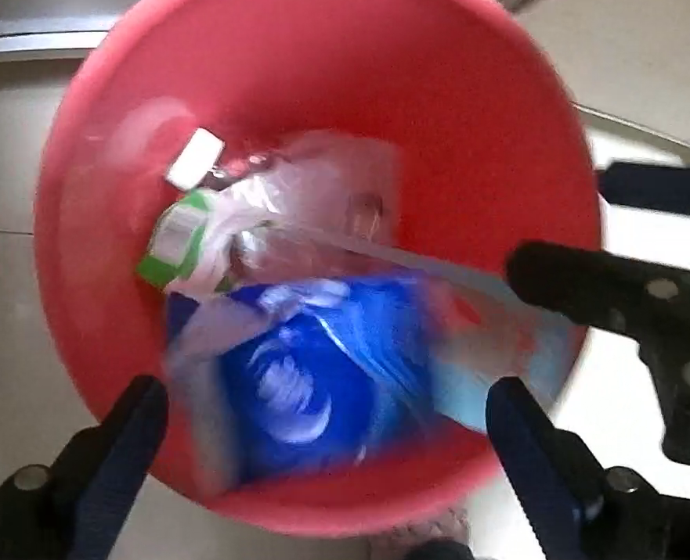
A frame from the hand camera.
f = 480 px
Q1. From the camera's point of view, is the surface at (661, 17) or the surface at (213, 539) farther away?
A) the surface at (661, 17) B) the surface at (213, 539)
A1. B) the surface at (213, 539)

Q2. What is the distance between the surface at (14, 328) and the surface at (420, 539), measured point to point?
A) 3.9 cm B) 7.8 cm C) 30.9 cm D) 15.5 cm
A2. C) 30.9 cm

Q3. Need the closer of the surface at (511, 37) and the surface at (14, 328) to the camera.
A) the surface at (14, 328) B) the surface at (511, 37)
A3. B) the surface at (511, 37)

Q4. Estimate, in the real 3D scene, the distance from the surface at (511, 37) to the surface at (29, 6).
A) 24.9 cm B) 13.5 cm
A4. A) 24.9 cm

